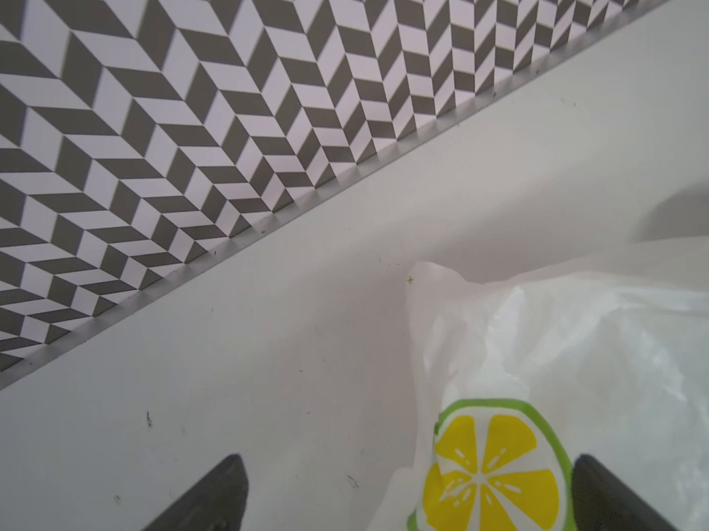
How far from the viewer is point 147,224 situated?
317 millimetres

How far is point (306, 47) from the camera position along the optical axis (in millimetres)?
268

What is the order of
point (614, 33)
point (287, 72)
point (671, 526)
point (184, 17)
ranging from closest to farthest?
point (671, 526) → point (184, 17) → point (287, 72) → point (614, 33)

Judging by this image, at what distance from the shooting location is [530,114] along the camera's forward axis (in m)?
0.32

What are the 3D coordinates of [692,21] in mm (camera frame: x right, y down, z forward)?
(348, -236, 316)

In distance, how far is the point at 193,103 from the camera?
0.869 feet

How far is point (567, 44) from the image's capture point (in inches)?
13.79

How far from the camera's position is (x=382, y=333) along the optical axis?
0.26 meters

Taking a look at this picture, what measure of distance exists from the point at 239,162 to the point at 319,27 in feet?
0.40

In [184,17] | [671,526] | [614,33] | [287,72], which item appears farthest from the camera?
[614,33]

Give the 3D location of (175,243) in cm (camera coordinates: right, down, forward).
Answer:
(-16.8, -1.8, 34.0)

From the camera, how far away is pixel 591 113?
0.30m

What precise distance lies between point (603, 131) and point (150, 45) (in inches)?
14.10

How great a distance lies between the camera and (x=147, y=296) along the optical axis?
34.9 centimetres

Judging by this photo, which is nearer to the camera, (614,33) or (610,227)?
(610,227)

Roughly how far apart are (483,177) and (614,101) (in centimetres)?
14.5

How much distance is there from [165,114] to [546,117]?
1.078 feet

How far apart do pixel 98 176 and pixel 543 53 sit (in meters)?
0.43

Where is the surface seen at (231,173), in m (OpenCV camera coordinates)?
(-0.107, -0.076, 0.315)

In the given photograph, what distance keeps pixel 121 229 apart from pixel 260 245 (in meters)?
0.11

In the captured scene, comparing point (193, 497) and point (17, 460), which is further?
point (17, 460)

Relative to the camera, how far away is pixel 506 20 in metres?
0.31

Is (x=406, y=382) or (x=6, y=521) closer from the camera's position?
(x=406, y=382)
